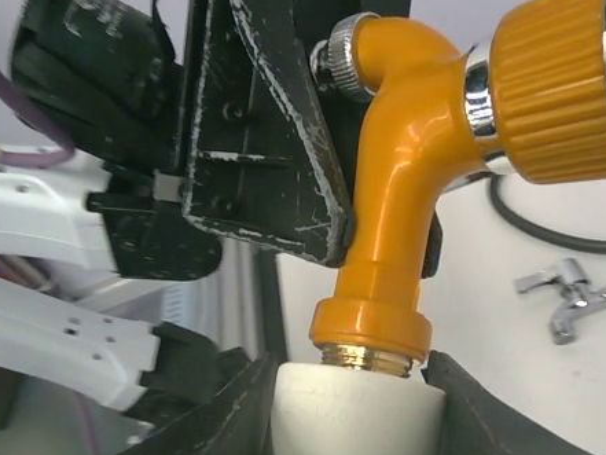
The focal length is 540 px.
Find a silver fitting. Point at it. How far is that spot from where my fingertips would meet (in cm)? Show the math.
Where the fingertips would meet: at (355, 365), depth ~ 14.9 cm
Silver fitting: at (333, 58), depth ~ 14.4 cm
Ahead = object depth - fingertip depth = 14.4 - 14.9 = -0.5 cm
Right of the fingertips ~ -0.6 cm
Down from the fingertips ~ -8.3 cm
Distance = sqrt(ahead**2 + right**2 + down**2) = sqrt((-0.5)**2 + (-0.6)**2 + (-8.3)**2) = 8.3 cm
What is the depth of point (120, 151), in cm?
25.6
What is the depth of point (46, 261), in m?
0.72
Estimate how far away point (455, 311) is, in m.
0.56
